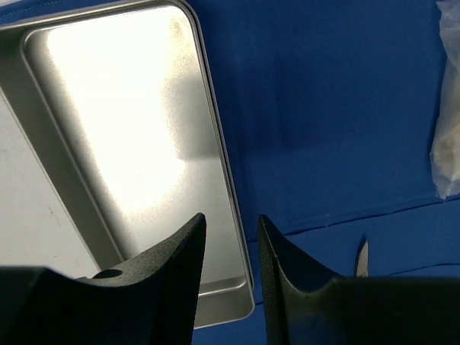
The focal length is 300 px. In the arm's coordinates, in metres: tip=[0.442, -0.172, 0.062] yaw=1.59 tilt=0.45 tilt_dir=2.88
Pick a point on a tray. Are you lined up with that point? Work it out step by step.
Tray: pixel (105, 84)
Spot straight below the gripper: (224, 181)
Gap right in the image ≈ -0.063 m
Gap up in the image ≈ 0.060 m
Image right, in the arm's axes = (cos(yaw), sin(yaw)) = (cos(1.59), sin(1.59)) = (-0.019, 1.000)
Image up, in the arm's axes = (-sin(yaw), cos(yaw)) = (-1.000, -0.019)
Move = gap right · image right + gap up · image up = -0.063 · (-0.019, 1.000) + 0.060 · (-1.000, -0.019) = (-0.059, -0.064) m
New position = tip + move = (0.442, -0.172) + (-0.059, -0.064) = (0.383, -0.236) m
Distance to move = √((-0.059)² + (-0.064)²) = 0.087 m
Lined up (within 0.02 m)? 0.087 ≥ 0.02, so no
